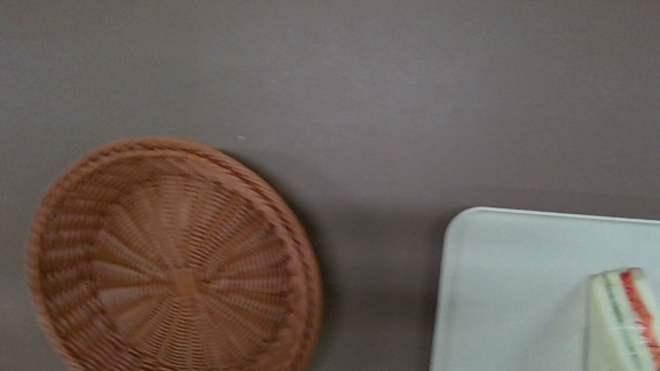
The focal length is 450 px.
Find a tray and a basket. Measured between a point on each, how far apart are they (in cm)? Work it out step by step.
Tray: at (502, 315), depth ~ 46.1 cm
Basket: at (171, 275), depth ~ 46.6 cm
Difference across the image ~ 34.9 cm
Depth difference = 46.6 - 46.1 = 0.5 cm
Distance = sqrt(difference across the image**2 + depth difference**2) = sqrt(34.9**2 + 0.5**2) = 34.9 cm
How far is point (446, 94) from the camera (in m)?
0.42
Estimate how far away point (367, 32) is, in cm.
40.8
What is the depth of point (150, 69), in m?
0.43
